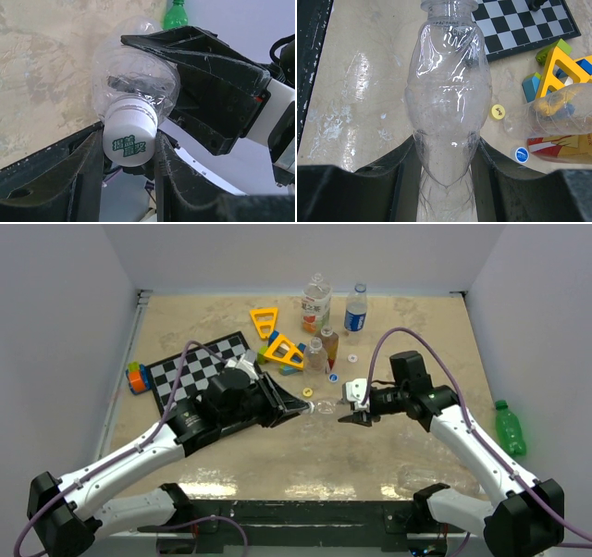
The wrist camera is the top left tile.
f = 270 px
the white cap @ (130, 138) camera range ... 13.7 cm
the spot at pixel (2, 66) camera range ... 31.4 cm
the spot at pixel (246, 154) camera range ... 72.2 cm
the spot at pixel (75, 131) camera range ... 48.1 cm
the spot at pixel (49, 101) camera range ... 40.0 cm
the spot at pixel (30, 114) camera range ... 37.5 cm
